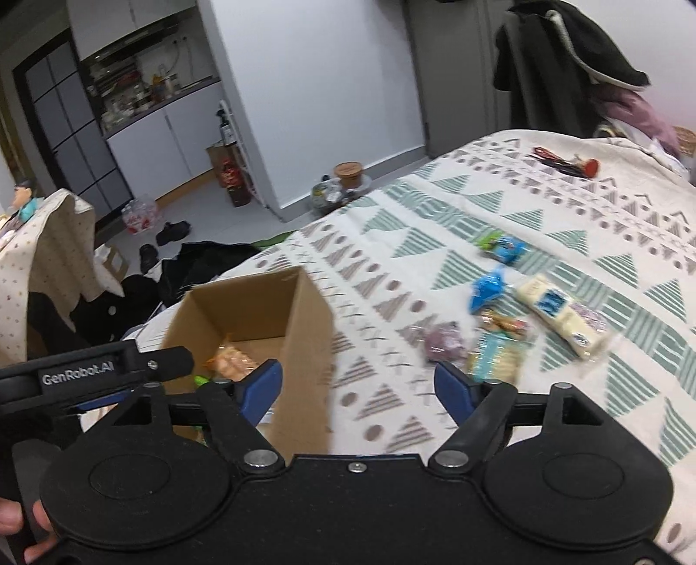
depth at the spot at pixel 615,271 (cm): 32
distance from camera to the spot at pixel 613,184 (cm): 46
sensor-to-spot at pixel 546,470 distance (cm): 5
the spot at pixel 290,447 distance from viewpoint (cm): 20
